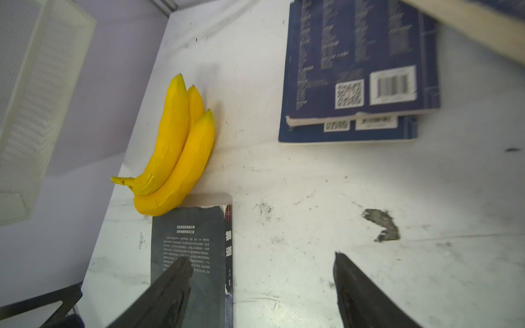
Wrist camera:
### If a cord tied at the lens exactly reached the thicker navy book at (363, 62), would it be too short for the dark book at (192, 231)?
yes

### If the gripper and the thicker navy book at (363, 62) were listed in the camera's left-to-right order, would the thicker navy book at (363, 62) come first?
no

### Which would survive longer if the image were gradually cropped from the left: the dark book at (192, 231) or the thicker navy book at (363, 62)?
the thicker navy book

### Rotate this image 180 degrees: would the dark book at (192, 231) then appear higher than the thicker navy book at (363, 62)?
yes

